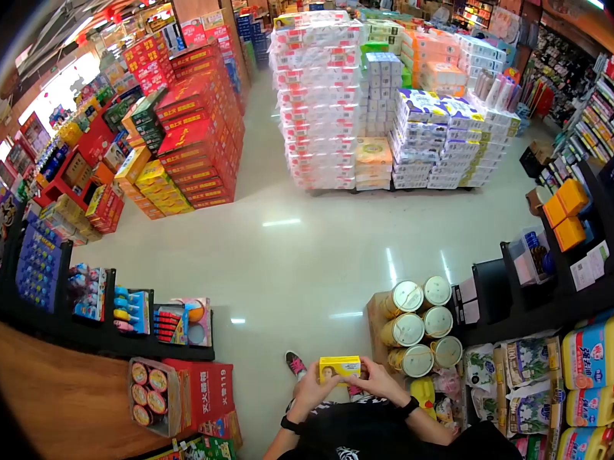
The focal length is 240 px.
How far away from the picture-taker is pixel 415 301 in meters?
0.89

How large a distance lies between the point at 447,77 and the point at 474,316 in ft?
4.59

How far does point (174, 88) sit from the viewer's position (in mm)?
1379

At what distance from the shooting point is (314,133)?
1.28m

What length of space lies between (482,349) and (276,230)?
5.599 feet

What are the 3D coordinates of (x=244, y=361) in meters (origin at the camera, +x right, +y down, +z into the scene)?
(-0.421, 0.846, 1.326)

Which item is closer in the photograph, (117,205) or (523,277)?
(523,277)

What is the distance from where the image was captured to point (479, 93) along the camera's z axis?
106.2 cm

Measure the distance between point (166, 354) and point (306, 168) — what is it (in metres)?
1.44

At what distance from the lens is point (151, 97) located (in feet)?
4.52

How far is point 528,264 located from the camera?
45.7 cm

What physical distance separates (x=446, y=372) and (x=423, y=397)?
0.606 ft

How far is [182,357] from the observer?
1.11 meters

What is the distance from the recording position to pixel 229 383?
116.4 centimetres

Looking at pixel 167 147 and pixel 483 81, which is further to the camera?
pixel 167 147

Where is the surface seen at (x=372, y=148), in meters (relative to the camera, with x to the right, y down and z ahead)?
(0.470, -0.601, 1.600)

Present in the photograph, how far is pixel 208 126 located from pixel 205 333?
4.463 ft

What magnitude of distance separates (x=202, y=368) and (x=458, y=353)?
122.0 centimetres

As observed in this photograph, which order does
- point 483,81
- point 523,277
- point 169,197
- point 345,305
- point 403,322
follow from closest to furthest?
point 523,277, point 403,322, point 483,81, point 169,197, point 345,305

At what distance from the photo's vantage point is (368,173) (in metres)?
1.71

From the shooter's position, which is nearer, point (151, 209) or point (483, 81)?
point (483, 81)

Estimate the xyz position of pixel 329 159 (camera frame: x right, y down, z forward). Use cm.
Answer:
(14.0, -44.4, 143.4)

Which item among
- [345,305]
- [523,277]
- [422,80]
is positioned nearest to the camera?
[523,277]
